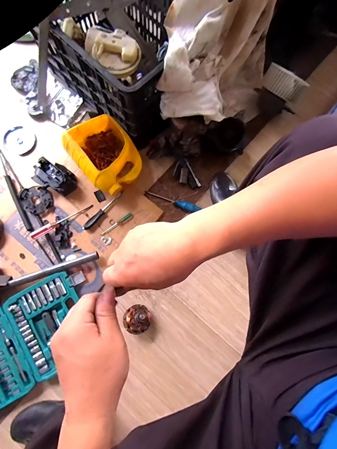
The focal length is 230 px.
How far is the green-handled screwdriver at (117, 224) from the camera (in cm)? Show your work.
Edge pixels: (100, 235), (132, 213)
Real span across the view: about 12.3 cm
Apparent span = sqrt((132 - 100)^2 + (235 - 213)^2) = 39 px
Depth = focal length * real span / apparent span = 230 * 12.3 / 39 = 72.5 cm
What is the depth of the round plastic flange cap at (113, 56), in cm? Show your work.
Edge pixels: (88, 28), (137, 69)
Real span across the view: about 15.9 cm
Apparent span = sqrt((137 - 88)^2 + (69 - 28)^2) = 64 px
Depth = focal length * real span / apparent span = 230 * 15.9 / 64 = 57.1 cm
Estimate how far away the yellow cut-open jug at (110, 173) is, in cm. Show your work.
Edge pixels: (81, 123), (129, 184)
Real span across the view: about 24.5 cm
Apparent span = sqrt((129 - 81)^2 + (184 - 123)^2) = 78 px
Depth = focal length * real span / apparent span = 230 * 24.5 / 78 = 72.2 cm
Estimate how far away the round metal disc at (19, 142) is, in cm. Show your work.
Edge pixels: (2, 140), (37, 140)
Real span across the view: about 11.7 cm
Apparent span = 37 - 2 = 35 px
Depth = focal length * real span / apparent span = 230 * 11.7 / 35 = 76.9 cm
